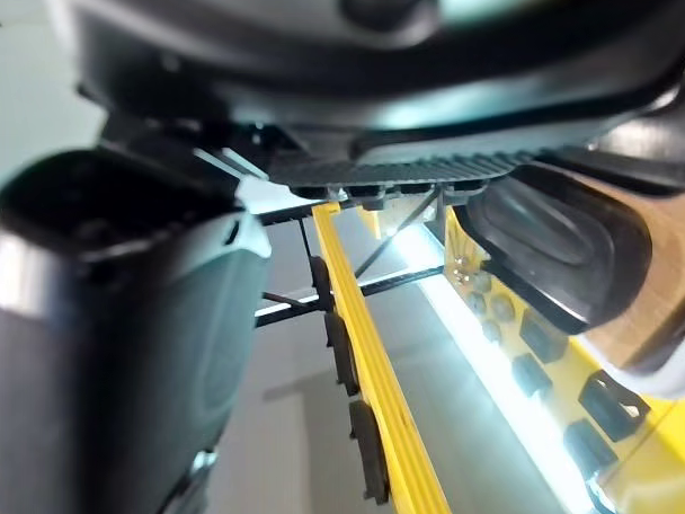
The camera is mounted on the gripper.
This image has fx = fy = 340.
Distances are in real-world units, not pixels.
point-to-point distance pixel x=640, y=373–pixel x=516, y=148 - 38.9 cm.
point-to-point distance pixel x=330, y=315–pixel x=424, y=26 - 92.4 cm.
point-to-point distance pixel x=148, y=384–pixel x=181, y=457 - 2.3 cm.
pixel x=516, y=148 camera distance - 5.9 cm.
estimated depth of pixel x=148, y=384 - 4.7 cm.
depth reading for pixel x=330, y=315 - 94.5 cm.
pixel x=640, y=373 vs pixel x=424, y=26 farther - Pixel x=640, y=373.
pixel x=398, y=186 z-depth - 9.4 cm.
